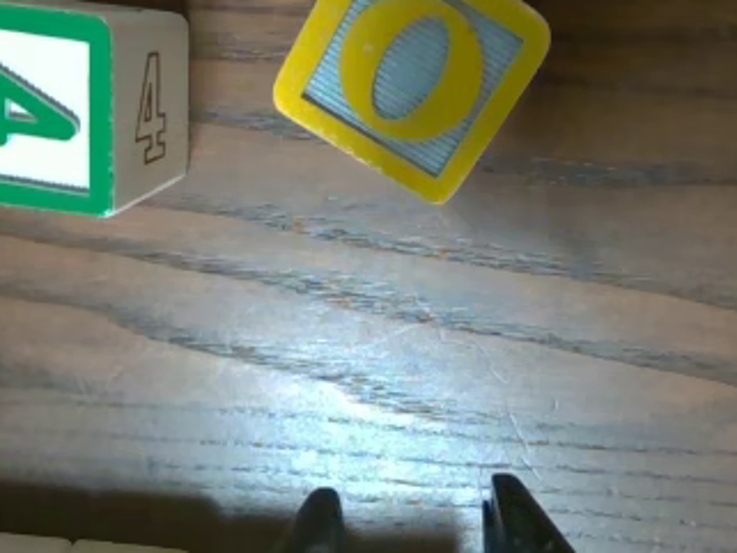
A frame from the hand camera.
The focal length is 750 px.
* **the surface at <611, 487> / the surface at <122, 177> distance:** 11 cm
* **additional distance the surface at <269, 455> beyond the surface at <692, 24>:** 4 cm
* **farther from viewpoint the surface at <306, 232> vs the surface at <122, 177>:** the surface at <306, 232>
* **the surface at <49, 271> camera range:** 15 cm
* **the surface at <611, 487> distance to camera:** 15 cm
